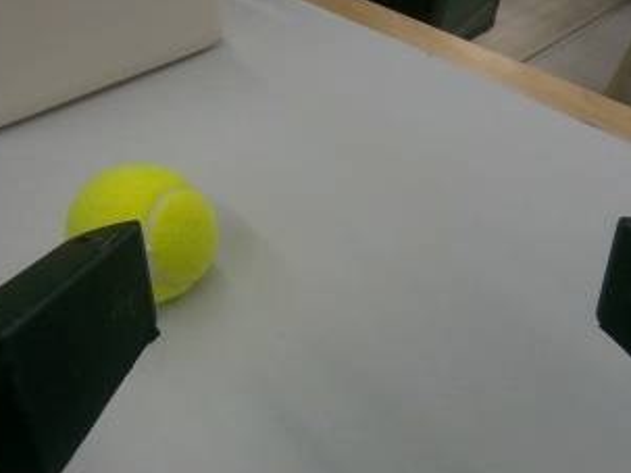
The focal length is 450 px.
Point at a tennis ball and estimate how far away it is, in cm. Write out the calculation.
Location: (142, 192)
Edges: (90, 181), (206, 265)
Apparent size = √((206 − 90)² + (265 − 181)²) = 143 px
Real size ≈ 6.2 cm
Distance from the camera = focal length × real size ÷ apparent size = 450 × 6.2 ÷ 143 = 19.5 cm
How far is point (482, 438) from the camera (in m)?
0.192
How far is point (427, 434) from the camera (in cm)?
19.3
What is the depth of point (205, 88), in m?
0.368
